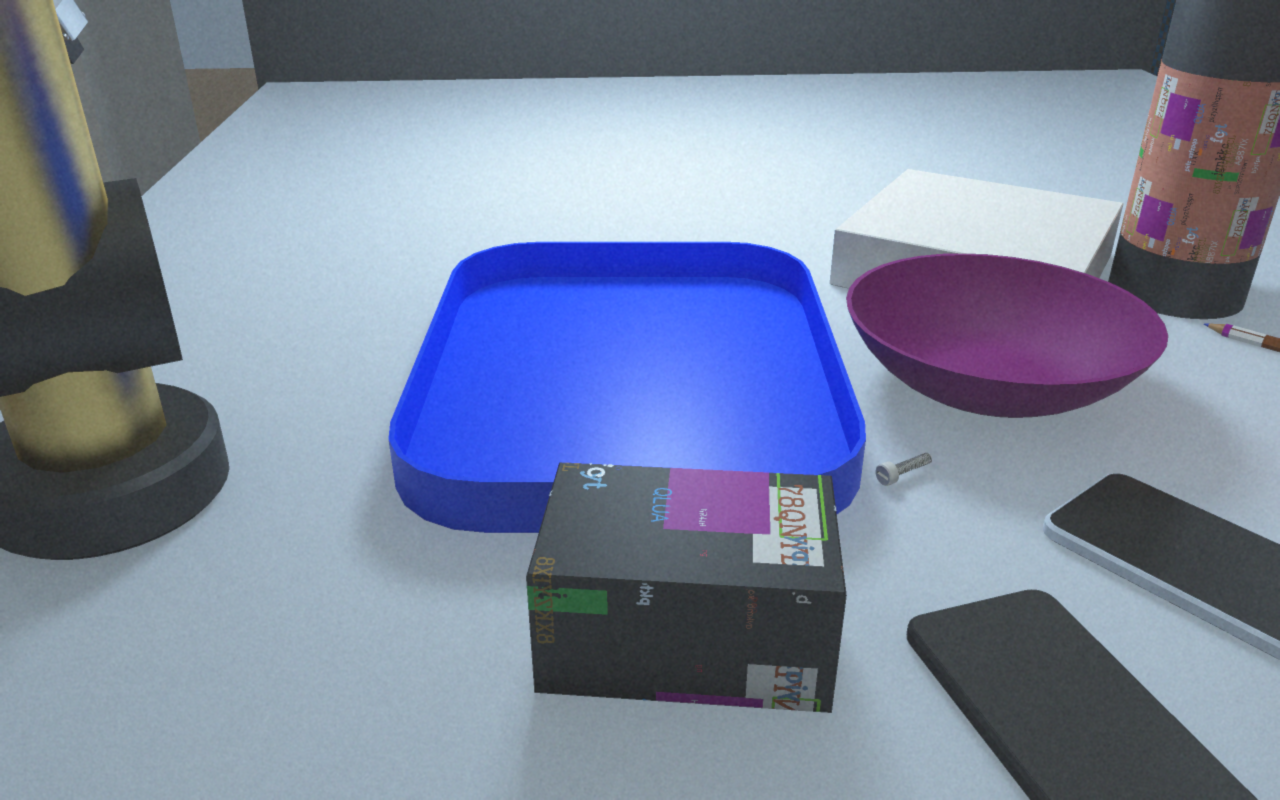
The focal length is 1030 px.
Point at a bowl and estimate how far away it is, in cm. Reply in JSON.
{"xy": [1004, 332], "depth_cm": 65.1}
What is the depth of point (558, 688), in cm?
39.5
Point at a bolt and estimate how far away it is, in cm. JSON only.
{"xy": [893, 471], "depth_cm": 51.4}
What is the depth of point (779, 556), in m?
0.377
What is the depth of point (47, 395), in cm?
44.9
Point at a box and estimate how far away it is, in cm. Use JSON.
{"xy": [688, 587], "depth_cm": 36.4}
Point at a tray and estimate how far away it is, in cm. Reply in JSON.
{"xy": [619, 375], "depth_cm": 61.5}
